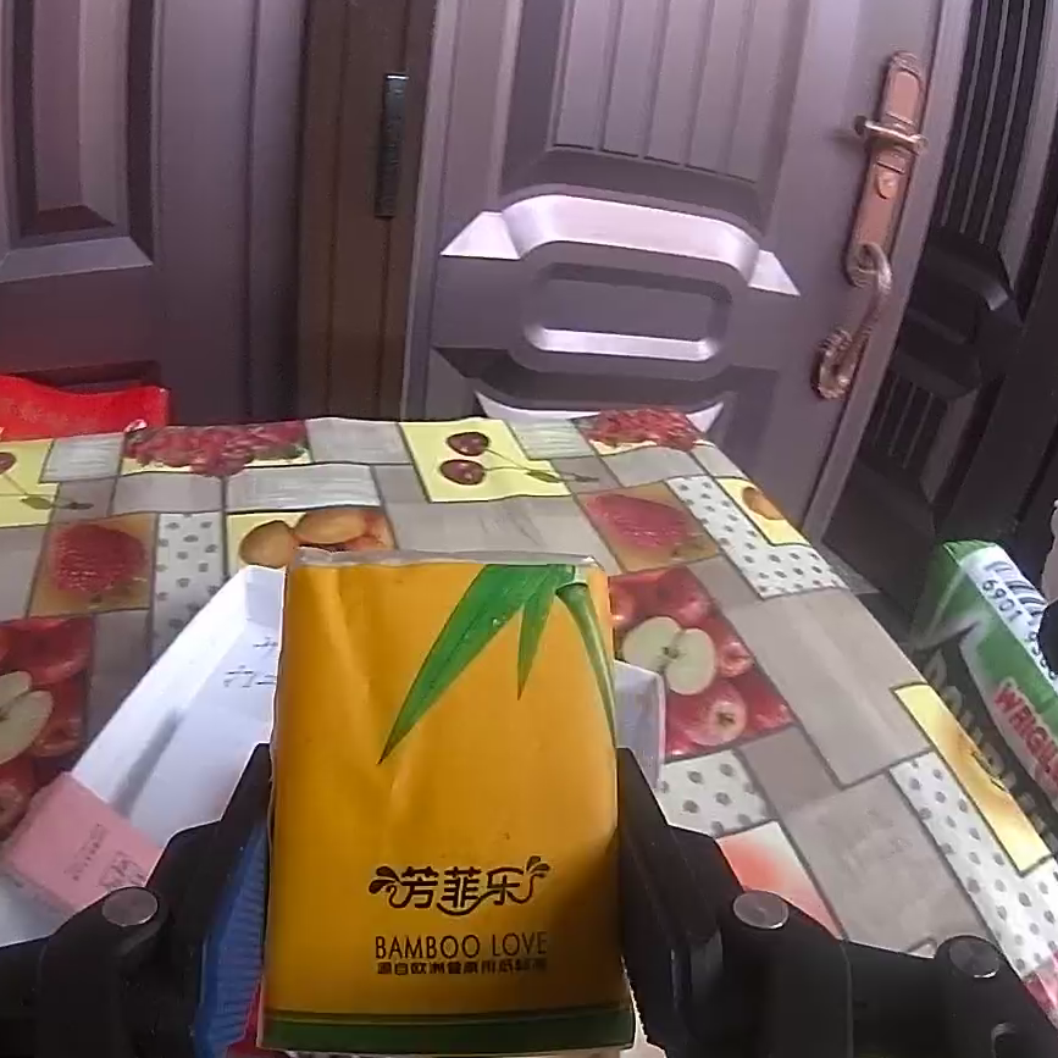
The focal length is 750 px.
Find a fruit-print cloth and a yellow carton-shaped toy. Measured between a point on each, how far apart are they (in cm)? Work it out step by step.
Fruit-print cloth: at (38, 571), depth ≈ 45.4 cm
Yellow carton-shaped toy: at (446, 781), depth ≈ 9.6 cm
Gap in the image plane ≈ 27.3 cm
Depth gap = 45.4 − 9.6 = 35.8 cm
Distance = √(gap in the image plane² + depth gap²) = √(27.3² + 35.8²) = 45.0 cm
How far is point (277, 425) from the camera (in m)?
0.63
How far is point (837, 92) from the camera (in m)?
0.72
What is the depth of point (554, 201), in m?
0.80
